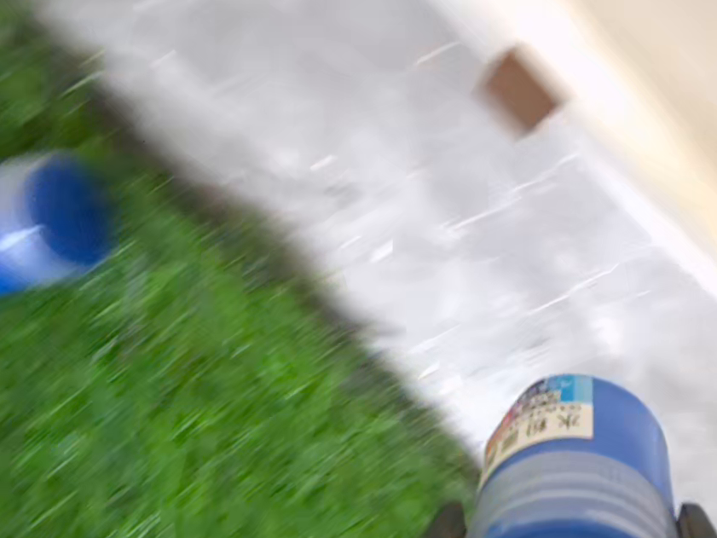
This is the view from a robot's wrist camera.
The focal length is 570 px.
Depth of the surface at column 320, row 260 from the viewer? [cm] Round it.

22

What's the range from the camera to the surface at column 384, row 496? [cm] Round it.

23

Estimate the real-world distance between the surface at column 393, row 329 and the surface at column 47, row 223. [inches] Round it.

4

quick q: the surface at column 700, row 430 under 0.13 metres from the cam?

no

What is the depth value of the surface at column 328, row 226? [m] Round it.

0.22

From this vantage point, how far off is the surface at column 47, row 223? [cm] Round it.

20

